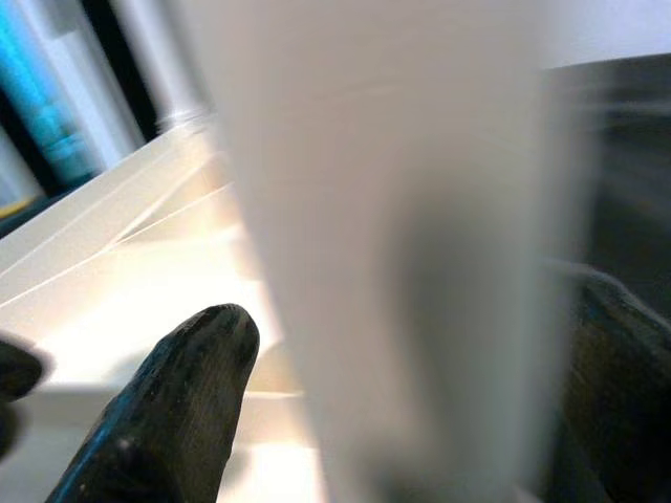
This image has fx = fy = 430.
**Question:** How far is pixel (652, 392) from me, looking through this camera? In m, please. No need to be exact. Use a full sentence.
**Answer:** The camera sees pixel (652, 392) at a depth of 0.06 meters.

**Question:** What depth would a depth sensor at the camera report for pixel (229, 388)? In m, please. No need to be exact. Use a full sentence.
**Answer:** The camera's distance to pixel (229, 388) comes out to 0.08 meters.

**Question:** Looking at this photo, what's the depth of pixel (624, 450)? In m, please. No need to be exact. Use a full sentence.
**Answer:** The camera is separated from pixel (624, 450) by 0.07 meters.

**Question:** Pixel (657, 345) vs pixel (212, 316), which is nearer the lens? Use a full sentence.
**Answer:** Checking pixel (657, 345) against pixel (212, 316), the one with less depth is pixel (657, 345).

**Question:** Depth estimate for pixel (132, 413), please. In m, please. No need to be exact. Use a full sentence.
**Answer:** Along the camera's viewing axis, pixel (132, 413) is 0.06 meters out.

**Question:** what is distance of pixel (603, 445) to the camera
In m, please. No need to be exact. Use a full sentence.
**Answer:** Pixel (603, 445) lies at roughly 0.07 meters from the camera.

